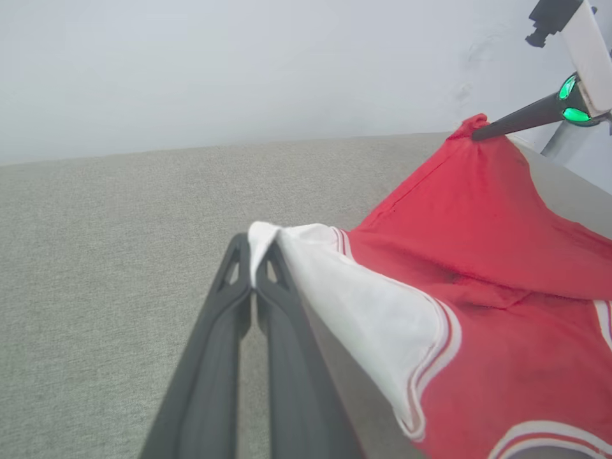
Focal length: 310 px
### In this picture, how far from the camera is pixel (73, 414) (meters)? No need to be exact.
That's 0.18 meters.

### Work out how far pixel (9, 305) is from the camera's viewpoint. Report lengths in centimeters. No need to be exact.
Maybe 21 centimeters.

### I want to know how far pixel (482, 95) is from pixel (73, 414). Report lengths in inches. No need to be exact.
41 inches

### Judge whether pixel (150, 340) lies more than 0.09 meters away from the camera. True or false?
True.

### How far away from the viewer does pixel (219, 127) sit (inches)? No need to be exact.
Around 24 inches.

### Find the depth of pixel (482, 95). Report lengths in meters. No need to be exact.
That's 0.86 meters.

